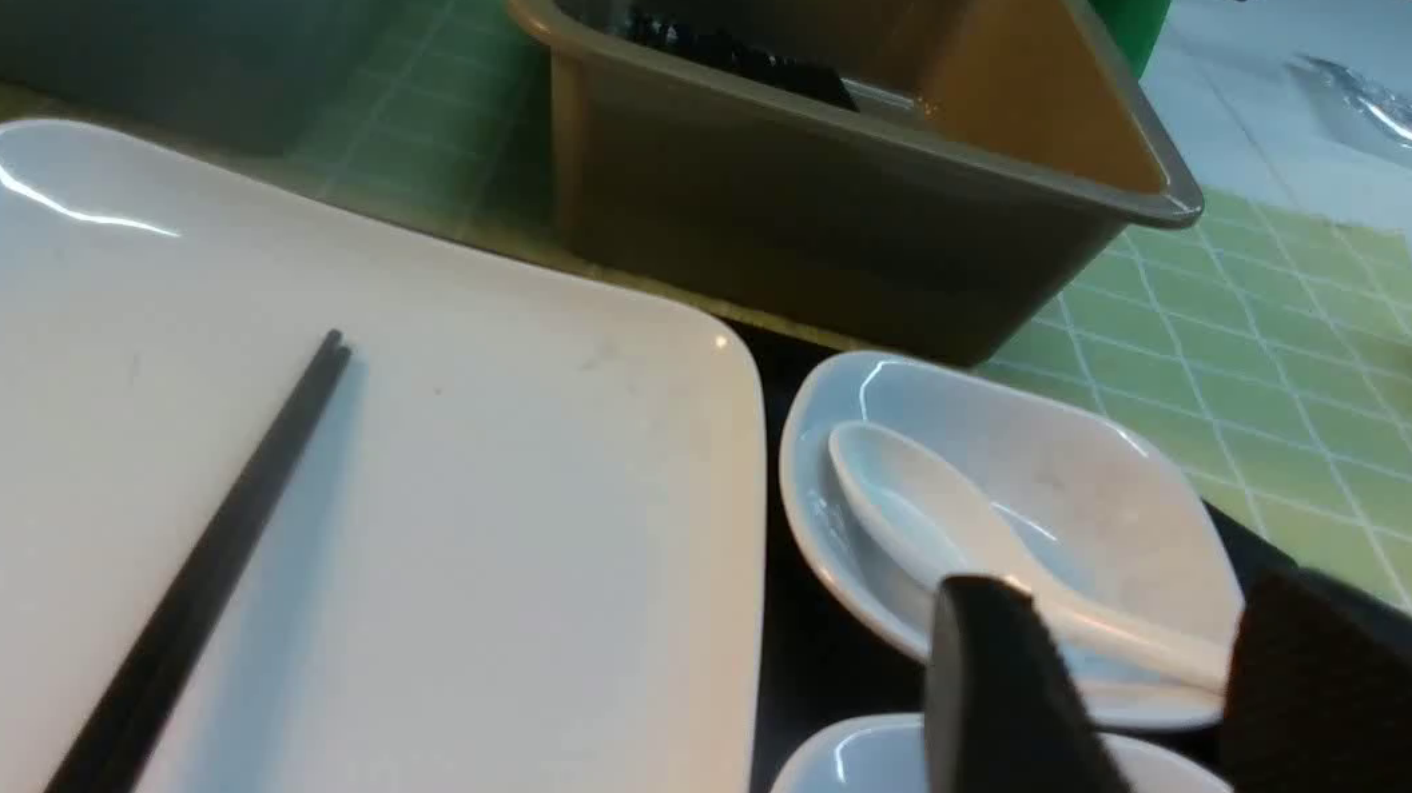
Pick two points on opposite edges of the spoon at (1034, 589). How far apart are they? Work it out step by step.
Physical size ≈ 10.1 cm
Edges: (831, 454), (1165, 676)
Apparent size = sqrt((1165 - 831)^2 + (676 - 454)^2) = 401 px
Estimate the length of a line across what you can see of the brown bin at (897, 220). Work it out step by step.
Physical size ≈ 22.2 cm
Edges: (510, 4), (1198, 212)
Apparent size = sqrt((1198 - 510)^2 + (212 - 4)^2) = 719 px
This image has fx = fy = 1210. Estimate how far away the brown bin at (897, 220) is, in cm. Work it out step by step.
Depth = focal length * physical size / apparent size = 1210 * 22.2 / 719 = 37.4 cm
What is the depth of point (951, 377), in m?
0.37
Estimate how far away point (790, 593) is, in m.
0.32
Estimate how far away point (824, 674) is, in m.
0.30
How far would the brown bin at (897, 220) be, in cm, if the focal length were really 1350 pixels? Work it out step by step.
Depth = focal length * physical size / apparent size = 1350 * 22.2 / 719 = 41.7 cm
